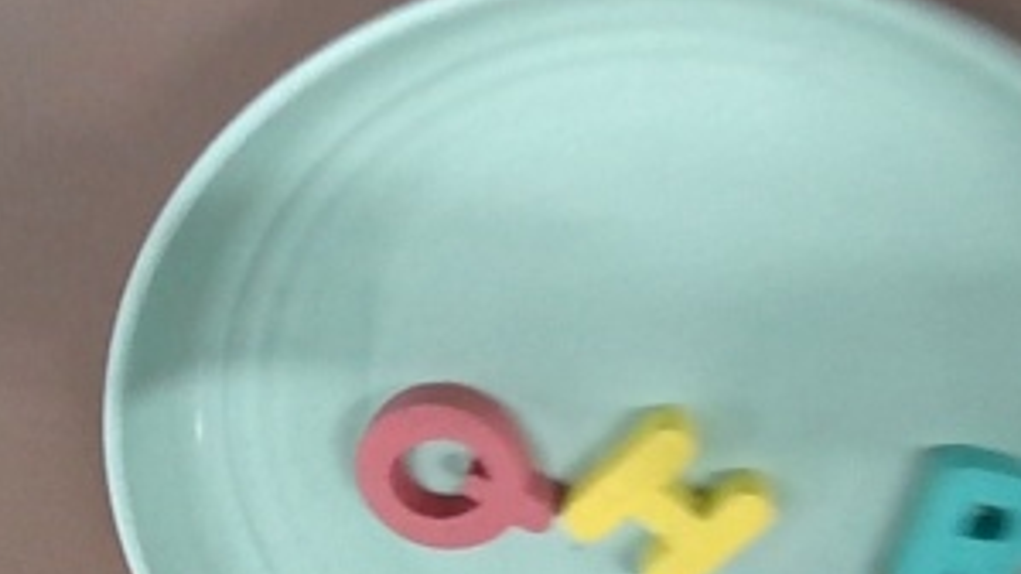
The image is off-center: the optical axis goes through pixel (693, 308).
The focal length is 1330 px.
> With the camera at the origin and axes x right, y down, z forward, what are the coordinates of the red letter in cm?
-3.6, 3.6, 25.3
